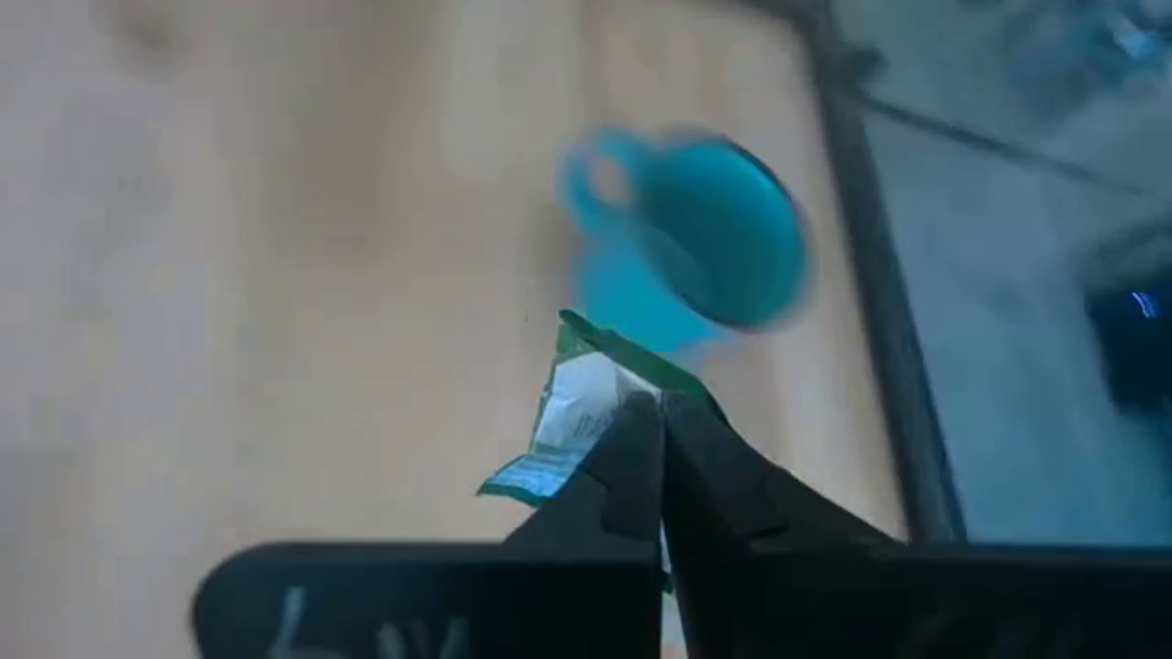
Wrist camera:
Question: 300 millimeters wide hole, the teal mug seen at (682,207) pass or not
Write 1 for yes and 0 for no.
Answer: 1

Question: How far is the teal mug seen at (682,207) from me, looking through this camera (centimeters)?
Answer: 33.9 centimeters

